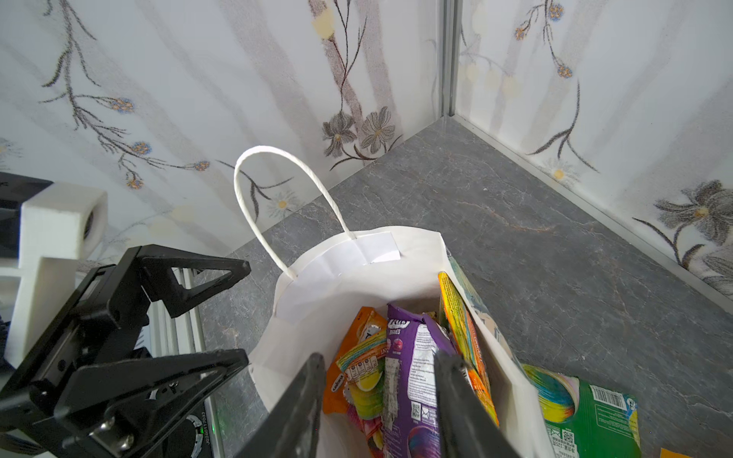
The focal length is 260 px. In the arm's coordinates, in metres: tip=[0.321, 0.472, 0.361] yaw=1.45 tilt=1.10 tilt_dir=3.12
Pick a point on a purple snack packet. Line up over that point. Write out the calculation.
Purple snack packet: pixel (412, 365)
Going straight down, the gripper lands at: (411, 397)
Offset right in the image ≈ 0.004 m
Offset up in the image ≈ 0.025 m
Image right, in the arm's axes = (cos(yaw), sin(yaw)) = (cos(1.45), sin(1.45)) = (0.121, 0.993)
Image up, in the arm's axes = (-sin(yaw), cos(yaw)) = (-0.993, 0.121)
Move = offset right × image right + offset up × image up = 0.004 × (0.121, 0.993) + 0.025 × (-0.993, 0.121) = (-0.024, 0.007) m
Target = tip + move = (0.321, 0.472) + (-0.024, 0.007) = (0.297, 0.479) m
Distance to move = √((-0.024)² + 0.007²) = 0.025 m
Lined up already (within 0.02 m)? 0.025 ≥ 0.02, so no
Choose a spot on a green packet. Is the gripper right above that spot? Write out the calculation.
Green packet: pixel (587, 412)
Going straight down, the gripper lands at: (411, 397)
Offset right in the image ≈ 0.197 m
Offset up in the image ≈ -0.011 m
Image right, in the arm's axes = (cos(yaw), sin(yaw)) = (cos(1.45), sin(1.45)) = (0.121, 0.993)
Image up, in the arm's axes = (-sin(yaw), cos(yaw)) = (-0.993, 0.121)
Move = offset right × image right + offset up × image up = 0.197 × (0.121, 0.993) + (-0.011) × (-0.993, 0.121) = (0.035, 0.194) m
Target = tip + move = (0.321, 0.472) + (0.035, 0.194) = (0.356, 0.666) m
Distance to move = √(0.035² + 0.194²) = 0.197 m
Lined up (within 0.02 m)? 0.197 ≥ 0.02, so no
